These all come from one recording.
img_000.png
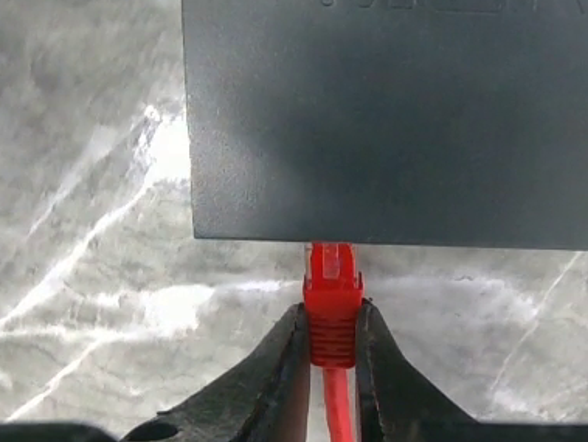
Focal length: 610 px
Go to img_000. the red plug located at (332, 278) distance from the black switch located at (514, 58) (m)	0.061
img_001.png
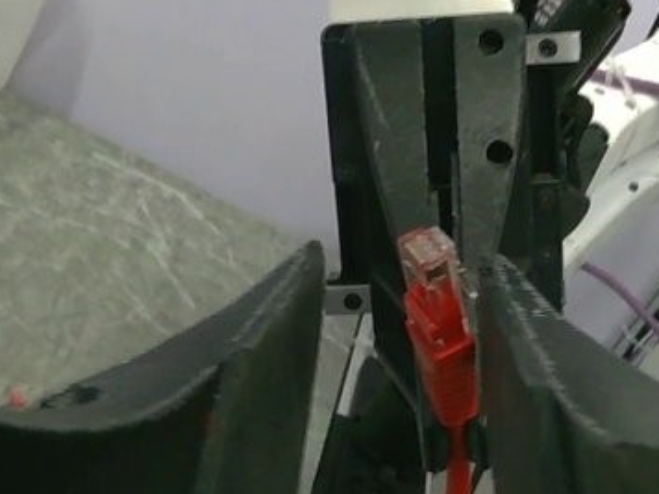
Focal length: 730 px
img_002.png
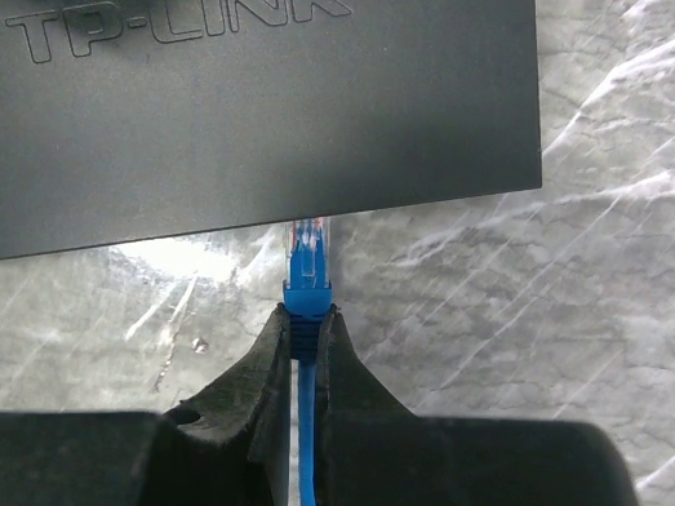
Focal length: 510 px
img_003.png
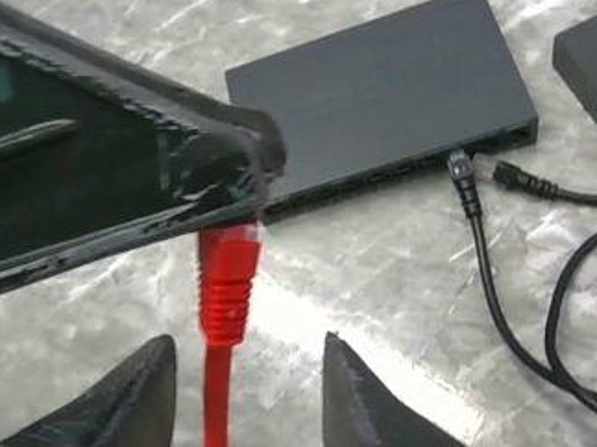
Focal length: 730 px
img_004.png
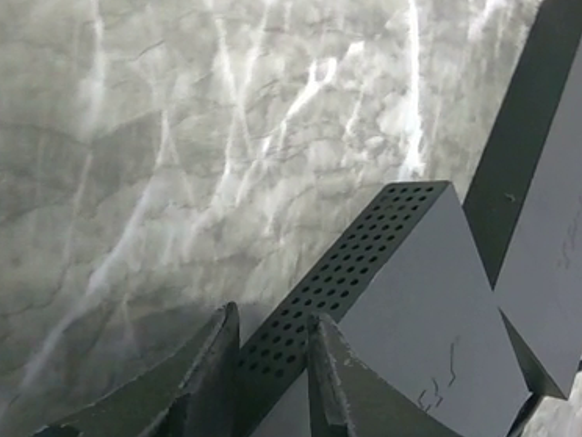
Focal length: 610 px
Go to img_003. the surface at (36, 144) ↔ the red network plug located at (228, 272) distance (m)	0.043
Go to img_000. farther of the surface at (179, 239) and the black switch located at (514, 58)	surface at (179, 239)
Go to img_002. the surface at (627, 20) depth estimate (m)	0.136
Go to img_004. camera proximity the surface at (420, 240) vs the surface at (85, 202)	surface at (85, 202)
